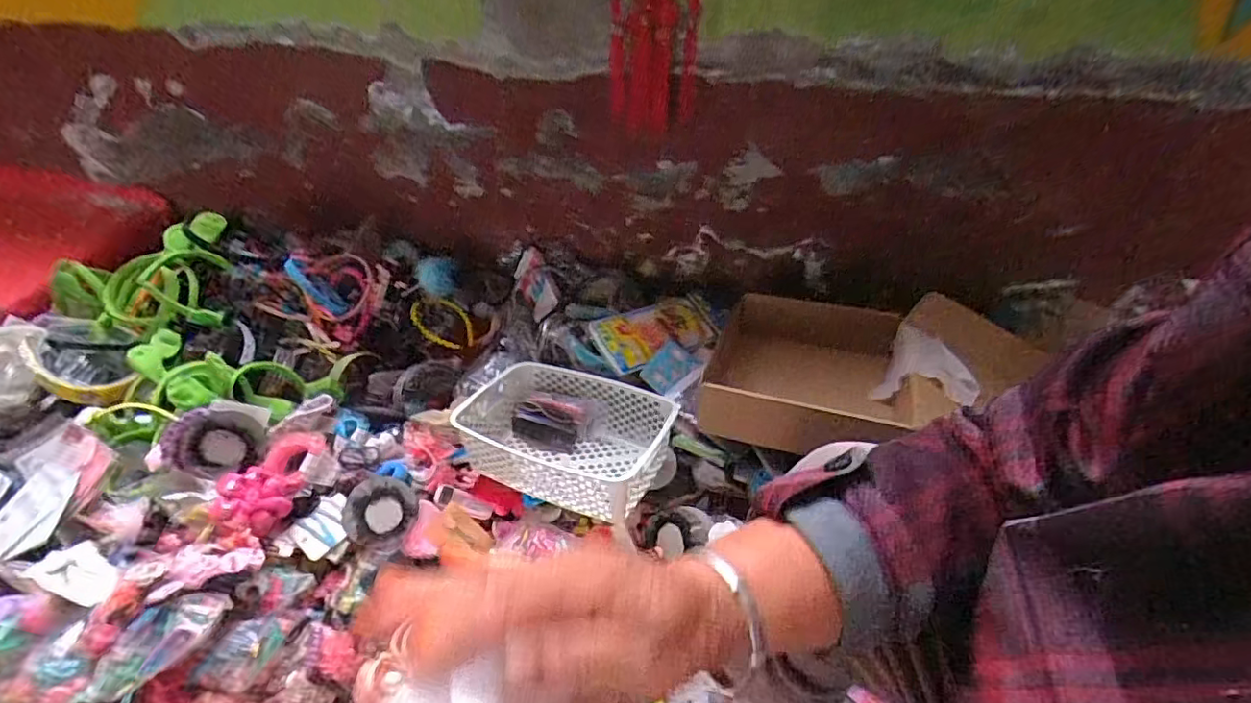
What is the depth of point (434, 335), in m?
1.138
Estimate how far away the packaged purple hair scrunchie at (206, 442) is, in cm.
74.6
